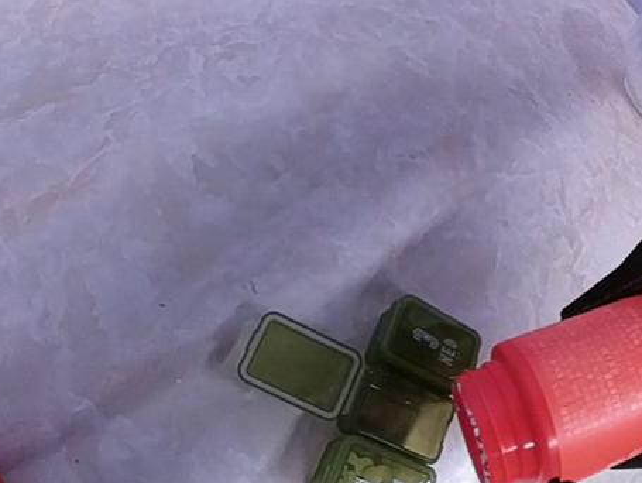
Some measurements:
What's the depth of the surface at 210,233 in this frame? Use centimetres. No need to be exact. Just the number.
20

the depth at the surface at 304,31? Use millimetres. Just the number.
261

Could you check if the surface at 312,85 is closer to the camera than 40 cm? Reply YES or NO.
YES.

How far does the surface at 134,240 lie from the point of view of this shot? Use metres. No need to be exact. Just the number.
0.19

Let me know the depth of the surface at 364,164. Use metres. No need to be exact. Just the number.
0.24

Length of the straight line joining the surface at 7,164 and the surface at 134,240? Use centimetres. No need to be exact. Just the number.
7

